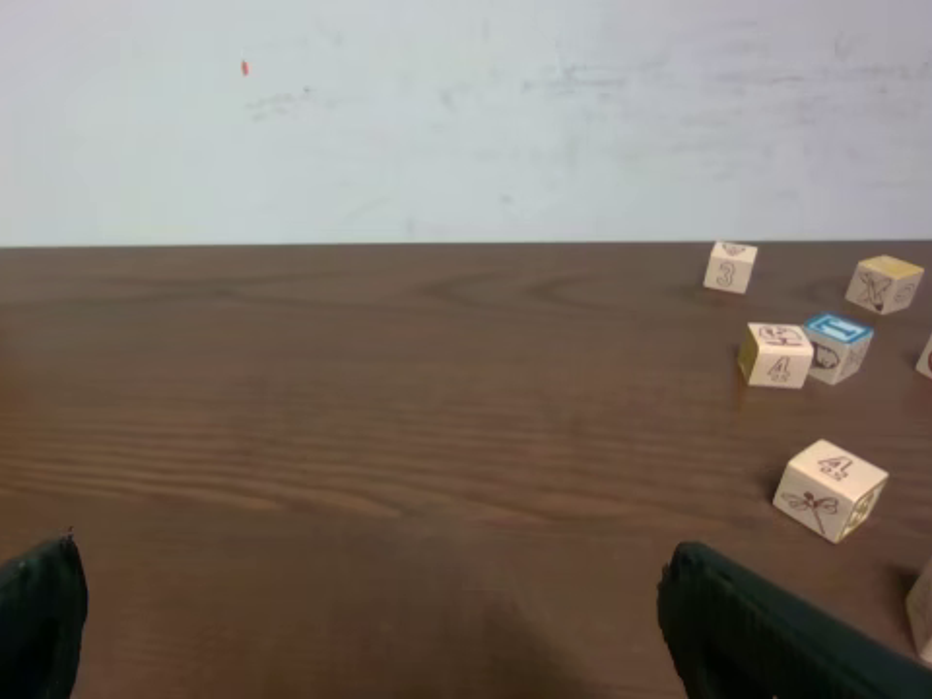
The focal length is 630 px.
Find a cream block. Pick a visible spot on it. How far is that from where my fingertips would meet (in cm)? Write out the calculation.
Where the fingertips would meet: pixel (367, 573), depth ≈ 9.5 cm
Cream block: pixel (830, 488), depth ≈ 28.1 cm
Ahead = object depth - fingertip depth = 28.1 - 9.5 = 18.6 cm
Right of the fingertips ≈ 20.7 cm
Down from the fingertips ≈ 2.8 cm
Distance = √(ahead² + right² + down²) = √(18.6² + 20.7² + 2.8²) = 28.0 cm
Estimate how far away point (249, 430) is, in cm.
38.8
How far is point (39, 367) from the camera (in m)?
0.467
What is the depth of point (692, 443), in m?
0.353
